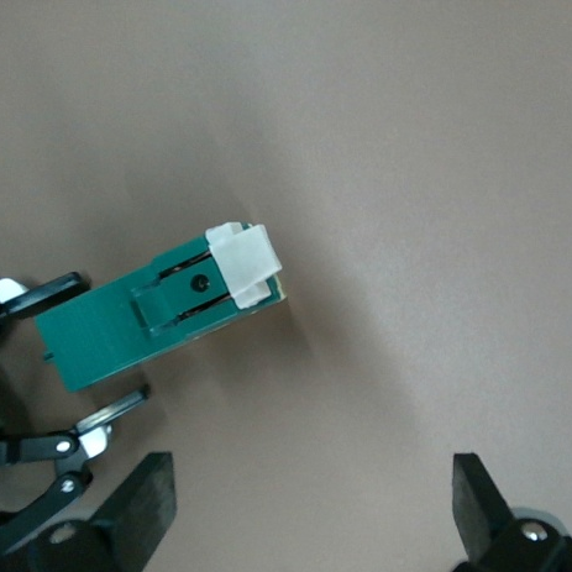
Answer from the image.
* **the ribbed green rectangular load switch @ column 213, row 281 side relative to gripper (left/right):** left
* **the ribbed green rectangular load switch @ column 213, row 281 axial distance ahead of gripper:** 7.0 cm
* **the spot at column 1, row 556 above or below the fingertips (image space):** below
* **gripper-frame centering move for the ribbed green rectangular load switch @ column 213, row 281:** left: 5.0 cm; up: 6.0 cm
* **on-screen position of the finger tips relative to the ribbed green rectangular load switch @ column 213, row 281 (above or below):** below
